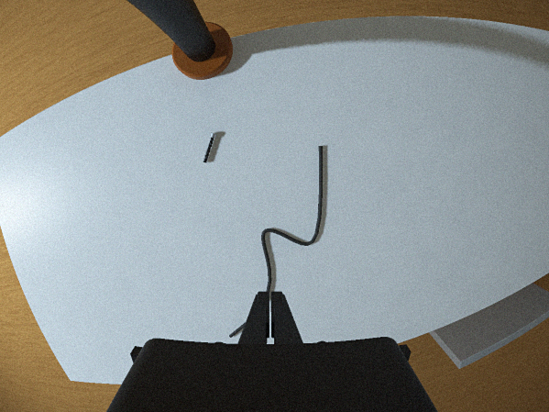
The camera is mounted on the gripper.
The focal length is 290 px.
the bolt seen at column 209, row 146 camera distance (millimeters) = 401
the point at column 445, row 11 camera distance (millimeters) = 1035
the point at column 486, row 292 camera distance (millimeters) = 466
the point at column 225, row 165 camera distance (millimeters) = 413
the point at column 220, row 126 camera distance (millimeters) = 403
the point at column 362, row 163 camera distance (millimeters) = 417
